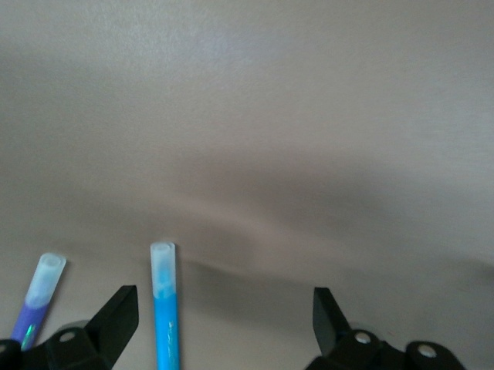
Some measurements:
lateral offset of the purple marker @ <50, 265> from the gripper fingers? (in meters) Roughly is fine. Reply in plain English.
To be in line with the purple marker @ <50, 265>, the fingertips should slide 0.12 meters left.

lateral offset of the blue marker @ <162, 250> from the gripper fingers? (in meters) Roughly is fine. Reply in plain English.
To be in line with the blue marker @ <162, 250>, the fingertips should slide 0.05 meters left.

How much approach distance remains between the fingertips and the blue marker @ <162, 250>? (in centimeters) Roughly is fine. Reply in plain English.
Along where the gripper points, the separation between its tips and the blue marker @ <162, 250> is 4 centimeters.

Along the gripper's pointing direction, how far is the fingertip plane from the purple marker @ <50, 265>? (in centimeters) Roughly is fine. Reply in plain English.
Projected onto the approach axis, the distance from the fingertips to the purple marker @ <50, 265> comes to 4 centimeters.

